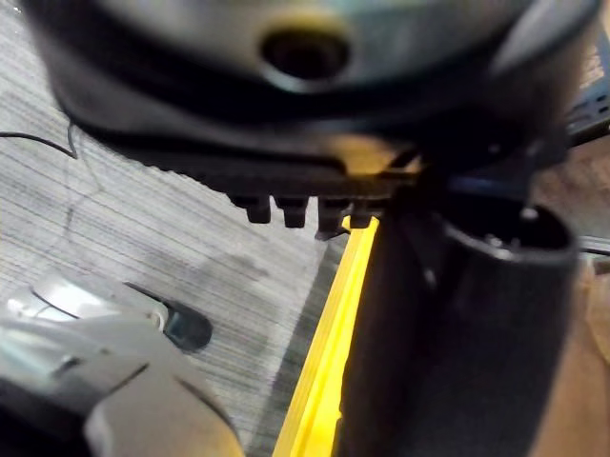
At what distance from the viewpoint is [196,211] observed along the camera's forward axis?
58.2 cm

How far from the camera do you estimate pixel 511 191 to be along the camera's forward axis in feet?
0.166

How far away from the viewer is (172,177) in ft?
1.861

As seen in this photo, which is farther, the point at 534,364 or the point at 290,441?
the point at 290,441

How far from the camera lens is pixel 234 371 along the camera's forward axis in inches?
22.70

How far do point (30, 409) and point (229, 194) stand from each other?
0.245ft

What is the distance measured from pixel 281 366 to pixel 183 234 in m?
0.348

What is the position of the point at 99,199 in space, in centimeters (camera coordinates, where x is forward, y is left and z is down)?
(50.1, 38.2, -8.3)

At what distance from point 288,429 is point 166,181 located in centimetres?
49.6

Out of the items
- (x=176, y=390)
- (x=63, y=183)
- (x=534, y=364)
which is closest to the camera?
(x=534, y=364)

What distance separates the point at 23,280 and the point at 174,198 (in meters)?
0.260

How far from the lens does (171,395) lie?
10.0 centimetres

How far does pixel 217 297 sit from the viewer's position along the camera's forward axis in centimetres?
57.9

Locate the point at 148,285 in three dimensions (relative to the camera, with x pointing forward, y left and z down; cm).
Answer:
(51.9, 30.6, 7.0)

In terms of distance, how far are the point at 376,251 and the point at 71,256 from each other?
1.911 feet

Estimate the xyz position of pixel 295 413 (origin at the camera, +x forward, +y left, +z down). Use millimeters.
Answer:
(446, 33, 260)

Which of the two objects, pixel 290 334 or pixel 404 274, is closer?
pixel 404 274

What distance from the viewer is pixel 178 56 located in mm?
41

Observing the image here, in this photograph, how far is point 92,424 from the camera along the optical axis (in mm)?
75

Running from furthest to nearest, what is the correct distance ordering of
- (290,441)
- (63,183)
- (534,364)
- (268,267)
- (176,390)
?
(268,267) → (63,183) → (290,441) → (176,390) → (534,364)

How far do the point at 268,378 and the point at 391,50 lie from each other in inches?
25.98

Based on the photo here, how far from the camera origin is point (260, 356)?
0.608 metres

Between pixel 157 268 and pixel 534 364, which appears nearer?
pixel 534 364
